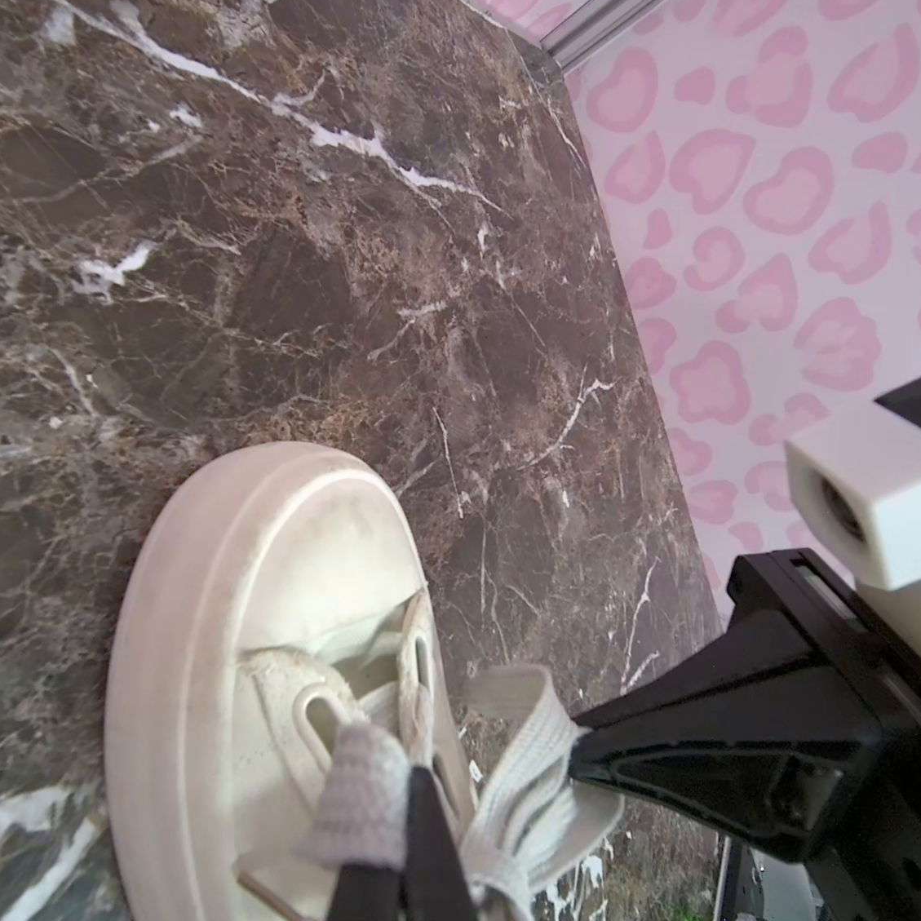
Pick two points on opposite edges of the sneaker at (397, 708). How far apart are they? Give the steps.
Actual span: about 13.0 cm
Edge pixels: (107, 708), (562, 708)
Span in pixels = 562 - 107 = 455 px
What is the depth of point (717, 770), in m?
0.178
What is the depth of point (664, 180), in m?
0.592
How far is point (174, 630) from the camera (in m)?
0.138
